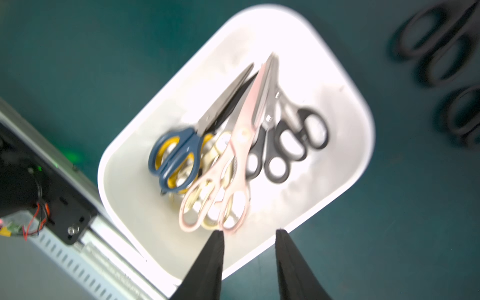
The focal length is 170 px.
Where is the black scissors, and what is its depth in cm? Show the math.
Pixel: (294, 116)
Opposite edges: (264, 118), (328, 133)
Size in pixels = sqrt((328 - 264)^2 + (133 - 118)^2) = 66 px
Actual size ≈ 7.6 cm
Depth = focal length * actual size / size in pixels = 170 * 7.6 / 66 = 19.6 cm
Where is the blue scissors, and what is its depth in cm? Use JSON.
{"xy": [187, 141], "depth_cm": 19.7}
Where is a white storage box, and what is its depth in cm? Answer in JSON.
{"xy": [267, 28], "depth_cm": 16.5}
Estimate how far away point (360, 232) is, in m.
0.22
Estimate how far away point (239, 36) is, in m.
0.16
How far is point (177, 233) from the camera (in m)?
0.20
